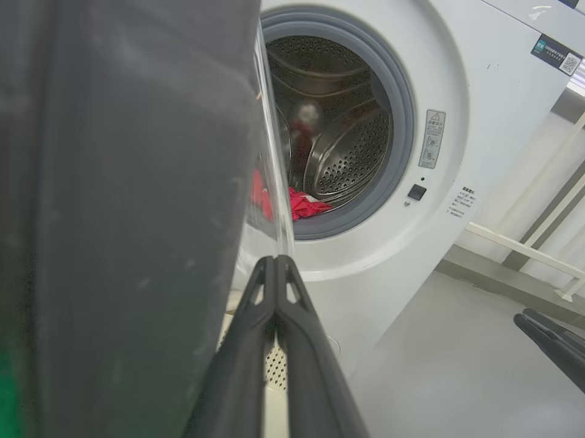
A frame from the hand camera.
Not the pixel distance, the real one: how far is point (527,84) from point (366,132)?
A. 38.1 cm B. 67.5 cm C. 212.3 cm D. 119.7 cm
A. 38.1 cm

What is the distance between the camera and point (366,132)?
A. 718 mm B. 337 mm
A. 718 mm

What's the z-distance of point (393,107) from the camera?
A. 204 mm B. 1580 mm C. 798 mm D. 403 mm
D. 403 mm

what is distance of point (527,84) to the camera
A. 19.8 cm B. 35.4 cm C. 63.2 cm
B. 35.4 cm

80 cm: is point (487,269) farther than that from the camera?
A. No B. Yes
B. Yes

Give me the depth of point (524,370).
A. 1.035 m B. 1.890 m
A. 1.035 m

